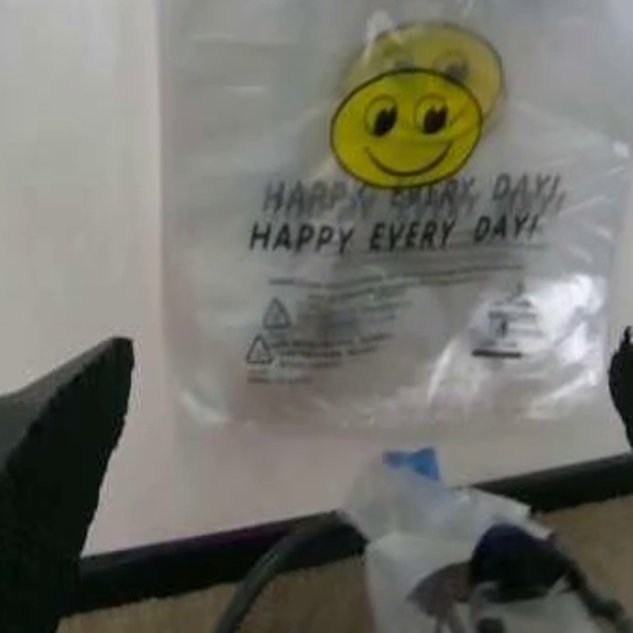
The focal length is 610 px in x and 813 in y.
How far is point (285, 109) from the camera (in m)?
0.382
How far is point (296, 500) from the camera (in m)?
0.585
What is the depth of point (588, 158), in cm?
43.6
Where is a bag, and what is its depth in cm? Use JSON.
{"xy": [403, 85], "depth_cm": 38.9}
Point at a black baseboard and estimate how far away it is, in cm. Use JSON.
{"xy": [182, 566], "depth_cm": 57.0}
